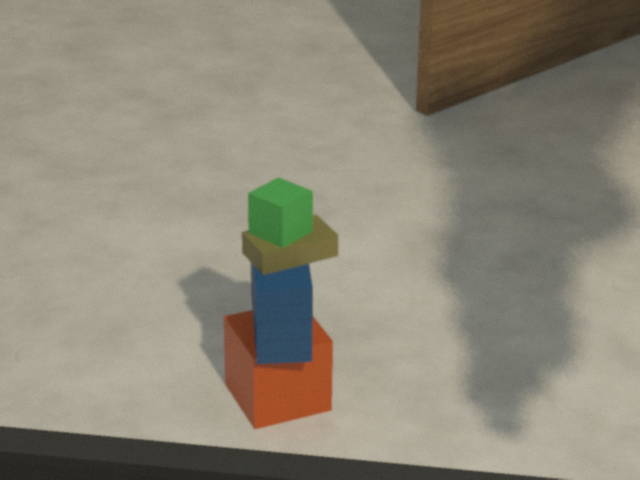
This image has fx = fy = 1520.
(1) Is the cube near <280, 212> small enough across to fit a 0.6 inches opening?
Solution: no
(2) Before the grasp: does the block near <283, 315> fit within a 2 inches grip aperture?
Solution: yes
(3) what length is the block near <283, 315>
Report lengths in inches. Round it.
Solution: 2
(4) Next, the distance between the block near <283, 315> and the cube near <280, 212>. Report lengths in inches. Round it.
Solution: 2
